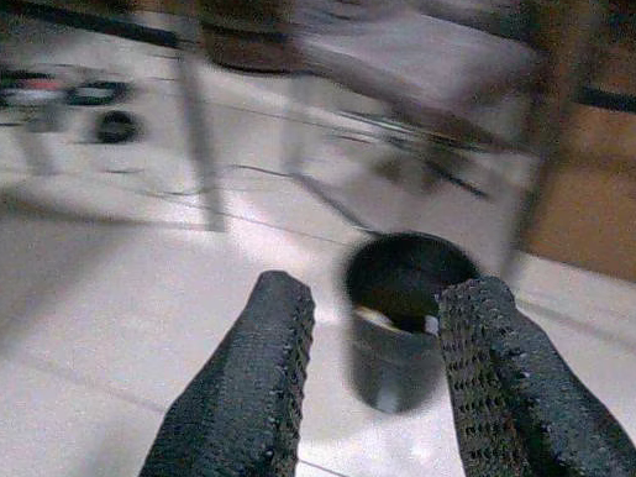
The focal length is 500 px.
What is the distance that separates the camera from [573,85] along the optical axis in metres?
0.78

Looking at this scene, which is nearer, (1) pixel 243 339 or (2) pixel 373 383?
(1) pixel 243 339

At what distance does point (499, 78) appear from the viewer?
39.42 inches

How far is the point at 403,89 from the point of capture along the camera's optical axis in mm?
922

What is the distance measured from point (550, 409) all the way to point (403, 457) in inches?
33.17

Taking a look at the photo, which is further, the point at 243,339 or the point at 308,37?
the point at 308,37

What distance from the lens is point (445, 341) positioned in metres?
0.10

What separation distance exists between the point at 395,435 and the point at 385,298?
9.54 inches

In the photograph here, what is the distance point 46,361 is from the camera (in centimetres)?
95.1

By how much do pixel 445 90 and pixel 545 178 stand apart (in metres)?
0.24

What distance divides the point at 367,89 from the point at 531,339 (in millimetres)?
961

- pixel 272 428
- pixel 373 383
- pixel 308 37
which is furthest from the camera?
pixel 308 37

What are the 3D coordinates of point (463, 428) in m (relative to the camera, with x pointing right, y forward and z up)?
(0.026, 0.087, -0.034)

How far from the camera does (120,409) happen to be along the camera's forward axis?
2.889 feet

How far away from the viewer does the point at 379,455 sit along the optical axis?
0.82 m

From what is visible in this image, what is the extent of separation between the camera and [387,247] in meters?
0.87

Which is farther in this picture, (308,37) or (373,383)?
(308,37)

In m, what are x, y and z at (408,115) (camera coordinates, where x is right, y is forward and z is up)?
(0.165, 0.922, 0.225)

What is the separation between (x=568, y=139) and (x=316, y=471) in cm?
76.2

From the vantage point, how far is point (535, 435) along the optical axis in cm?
5.8

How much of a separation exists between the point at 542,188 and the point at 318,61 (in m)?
0.53

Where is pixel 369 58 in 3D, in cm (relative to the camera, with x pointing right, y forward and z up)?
(10.3, 100.4, 35.6)

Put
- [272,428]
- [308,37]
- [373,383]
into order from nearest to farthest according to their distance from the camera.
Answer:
[272,428]
[373,383]
[308,37]
